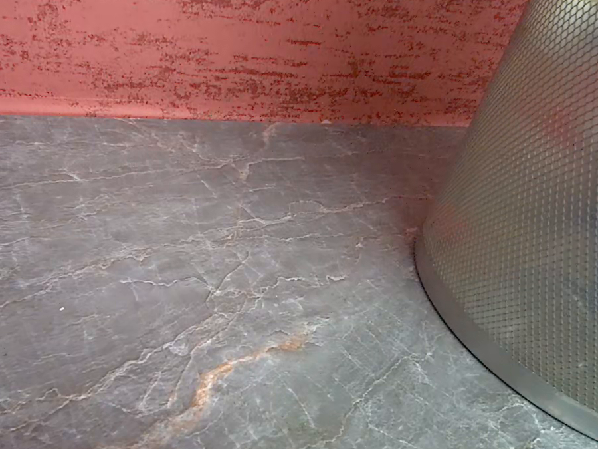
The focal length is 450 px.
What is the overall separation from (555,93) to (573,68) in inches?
0.49

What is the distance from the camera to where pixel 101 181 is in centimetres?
32.1

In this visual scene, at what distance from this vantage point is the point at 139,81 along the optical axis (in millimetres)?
419

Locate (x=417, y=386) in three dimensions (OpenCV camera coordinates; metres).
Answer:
(0.062, 0.084, 0.266)

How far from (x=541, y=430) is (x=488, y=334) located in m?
0.051

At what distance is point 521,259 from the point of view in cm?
27.1

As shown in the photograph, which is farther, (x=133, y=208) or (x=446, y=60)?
(x=446, y=60)

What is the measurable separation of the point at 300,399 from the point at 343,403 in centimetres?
2.3

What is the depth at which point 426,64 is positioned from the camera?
1.756 ft

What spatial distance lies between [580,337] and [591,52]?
126mm

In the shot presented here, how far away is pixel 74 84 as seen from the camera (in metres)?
0.394

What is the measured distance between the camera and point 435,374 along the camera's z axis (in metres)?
0.277

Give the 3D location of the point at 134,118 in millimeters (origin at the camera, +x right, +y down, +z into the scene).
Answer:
(-155, -93, 403)

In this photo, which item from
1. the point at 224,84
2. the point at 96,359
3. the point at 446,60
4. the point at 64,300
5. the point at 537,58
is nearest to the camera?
the point at 96,359

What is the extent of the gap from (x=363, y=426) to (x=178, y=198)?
194mm

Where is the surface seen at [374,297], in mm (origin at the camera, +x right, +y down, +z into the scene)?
(46, 45, 313)

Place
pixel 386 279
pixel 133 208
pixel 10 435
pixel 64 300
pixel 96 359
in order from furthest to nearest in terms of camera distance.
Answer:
pixel 386 279, pixel 133 208, pixel 64 300, pixel 96 359, pixel 10 435

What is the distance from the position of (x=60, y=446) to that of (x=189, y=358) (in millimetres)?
76

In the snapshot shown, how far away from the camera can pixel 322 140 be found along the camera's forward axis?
461 millimetres

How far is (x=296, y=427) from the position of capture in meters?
0.223

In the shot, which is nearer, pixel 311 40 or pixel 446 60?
pixel 311 40

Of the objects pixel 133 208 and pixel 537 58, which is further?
pixel 133 208

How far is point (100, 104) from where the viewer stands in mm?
415
